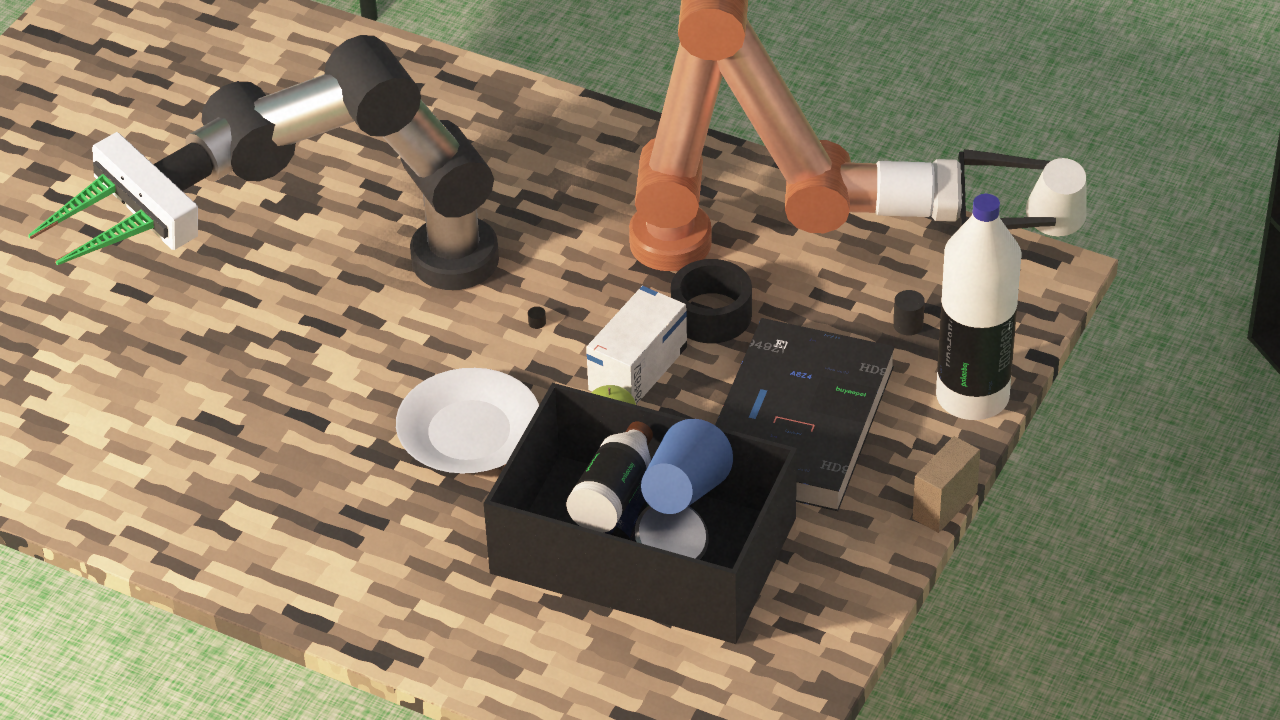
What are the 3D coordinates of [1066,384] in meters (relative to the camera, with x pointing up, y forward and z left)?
(-0.037, 4.815, -0.642)

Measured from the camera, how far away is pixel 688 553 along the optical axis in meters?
3.578

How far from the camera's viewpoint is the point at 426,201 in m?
3.923

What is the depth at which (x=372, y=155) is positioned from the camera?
416.4 centimetres

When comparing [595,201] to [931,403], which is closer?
[931,403]

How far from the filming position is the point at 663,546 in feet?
11.731

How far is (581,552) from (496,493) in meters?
0.118

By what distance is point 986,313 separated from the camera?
3680 mm

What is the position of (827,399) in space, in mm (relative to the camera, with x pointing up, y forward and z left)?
(-47, 3788, -222)

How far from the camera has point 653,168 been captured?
3.918 meters

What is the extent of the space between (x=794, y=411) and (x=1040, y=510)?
0.963 meters

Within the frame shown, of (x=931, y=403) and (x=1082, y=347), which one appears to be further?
(x=1082, y=347)

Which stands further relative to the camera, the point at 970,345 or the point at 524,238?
the point at 524,238

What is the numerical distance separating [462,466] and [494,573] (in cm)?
16.3

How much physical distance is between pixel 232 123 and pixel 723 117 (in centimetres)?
161.0

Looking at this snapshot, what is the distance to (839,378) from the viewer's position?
381.1cm

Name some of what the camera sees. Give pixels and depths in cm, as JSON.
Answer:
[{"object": "cup", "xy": [1060, 197], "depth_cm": 387.9}, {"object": "box", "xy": [638, 343], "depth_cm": 380.4}]

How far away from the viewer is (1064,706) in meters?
4.385
